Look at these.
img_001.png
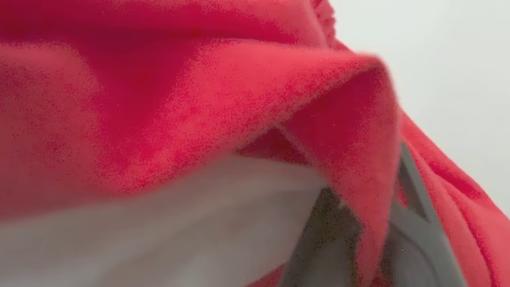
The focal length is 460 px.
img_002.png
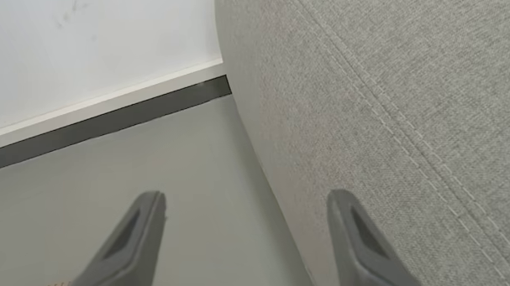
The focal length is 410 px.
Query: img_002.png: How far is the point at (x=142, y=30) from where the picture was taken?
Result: 58.5 centimeters
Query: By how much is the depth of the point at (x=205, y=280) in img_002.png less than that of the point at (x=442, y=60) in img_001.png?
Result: 10.4 centimeters
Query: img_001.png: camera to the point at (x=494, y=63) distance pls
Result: 53.1 centimeters
